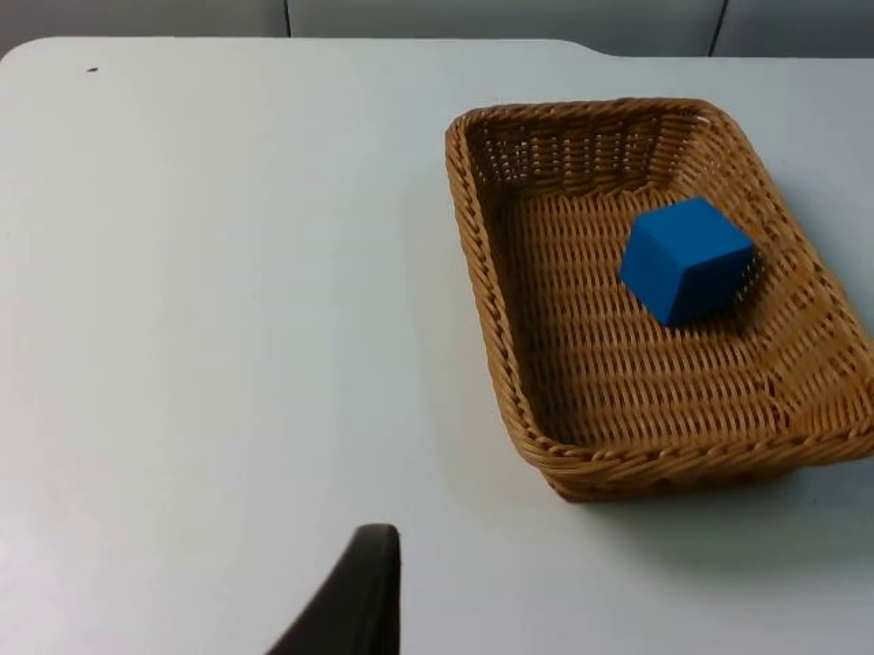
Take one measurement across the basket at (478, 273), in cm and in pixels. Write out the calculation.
True size ~ 19.8 cm
Opposite edges: (481, 320), (815, 255)
Apparent size = sqrt((815 - 481)**2 + (320 - 255)**2) = 340 px
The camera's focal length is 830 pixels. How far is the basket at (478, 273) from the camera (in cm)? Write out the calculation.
Distance = focal length * true size / apparent size = 830 * 19.8 / 340 = 48.3 cm
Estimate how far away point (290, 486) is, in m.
0.452
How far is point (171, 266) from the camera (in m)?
0.558
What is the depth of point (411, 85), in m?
0.711
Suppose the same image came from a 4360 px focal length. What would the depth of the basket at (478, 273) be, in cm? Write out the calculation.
Distance = focal length * true size / apparent size = 4360 * 19.8 / 340 = 253.9 cm
